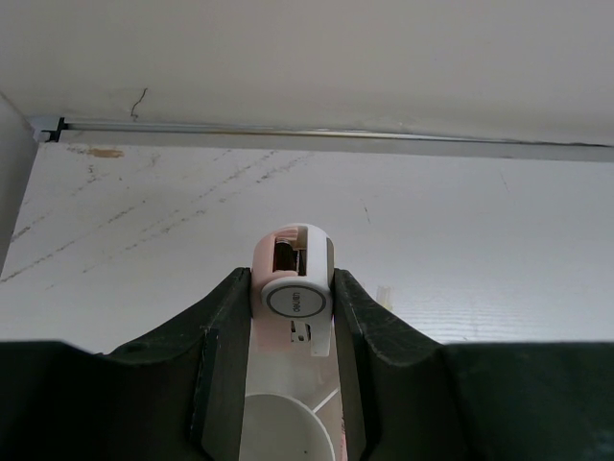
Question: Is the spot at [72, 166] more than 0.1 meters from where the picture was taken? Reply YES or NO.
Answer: YES.

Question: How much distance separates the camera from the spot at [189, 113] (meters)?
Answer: ~0.361 meters.

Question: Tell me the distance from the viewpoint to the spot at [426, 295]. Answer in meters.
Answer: ~0.315 meters.

